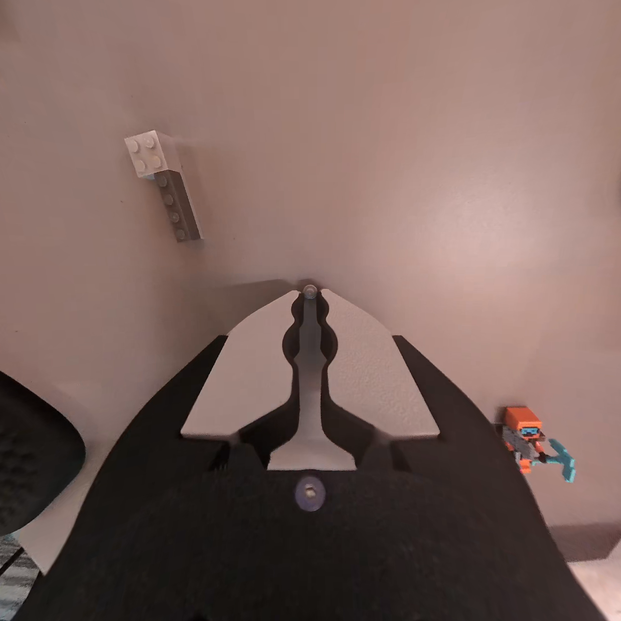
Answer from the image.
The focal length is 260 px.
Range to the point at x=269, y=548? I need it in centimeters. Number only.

4.3

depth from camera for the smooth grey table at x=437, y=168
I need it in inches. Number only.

4.7

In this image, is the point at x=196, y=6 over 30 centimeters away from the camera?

nope

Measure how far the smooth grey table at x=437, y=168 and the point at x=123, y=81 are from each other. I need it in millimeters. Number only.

150

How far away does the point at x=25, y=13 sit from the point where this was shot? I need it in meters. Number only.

0.115

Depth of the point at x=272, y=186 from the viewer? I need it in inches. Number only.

5.1

